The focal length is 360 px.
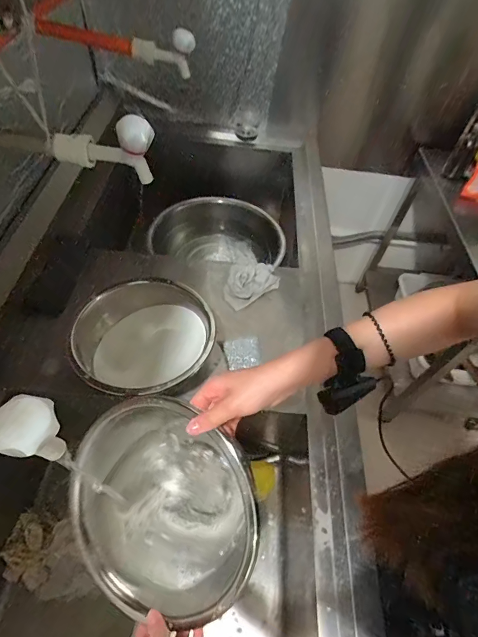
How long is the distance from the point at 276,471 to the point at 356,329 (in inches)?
24.43

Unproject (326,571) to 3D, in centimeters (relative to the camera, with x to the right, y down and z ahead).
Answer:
(13.8, 40.0, 56.5)

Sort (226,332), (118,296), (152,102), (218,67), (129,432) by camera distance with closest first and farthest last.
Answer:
(129,432) < (118,296) < (226,332) < (218,67) < (152,102)

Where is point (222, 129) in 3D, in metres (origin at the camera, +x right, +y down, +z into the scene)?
(-0.063, -0.716, 1.356)

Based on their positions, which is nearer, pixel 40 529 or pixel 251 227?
pixel 40 529

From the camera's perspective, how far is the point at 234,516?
522 millimetres

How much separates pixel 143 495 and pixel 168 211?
112.6 centimetres

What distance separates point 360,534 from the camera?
0.576 meters

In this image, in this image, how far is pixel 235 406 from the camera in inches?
16.24

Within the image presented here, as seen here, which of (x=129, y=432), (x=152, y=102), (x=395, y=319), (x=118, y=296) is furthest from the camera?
(x=152, y=102)

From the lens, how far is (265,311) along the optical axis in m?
0.878

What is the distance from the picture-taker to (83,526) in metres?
0.495

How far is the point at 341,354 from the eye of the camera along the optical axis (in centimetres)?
41.7

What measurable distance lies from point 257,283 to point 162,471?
1.591 ft

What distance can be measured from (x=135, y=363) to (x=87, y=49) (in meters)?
0.953

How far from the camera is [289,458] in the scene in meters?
0.930

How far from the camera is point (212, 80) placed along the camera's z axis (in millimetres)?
1206

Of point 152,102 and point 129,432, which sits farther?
point 152,102

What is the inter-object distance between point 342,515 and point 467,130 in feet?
4.450

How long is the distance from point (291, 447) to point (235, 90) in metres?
1.167

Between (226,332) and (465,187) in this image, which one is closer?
(226,332)

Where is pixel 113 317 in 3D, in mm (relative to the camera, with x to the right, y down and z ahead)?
(-264, -2, 755)

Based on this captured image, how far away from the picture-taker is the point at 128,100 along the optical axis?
1.418 meters
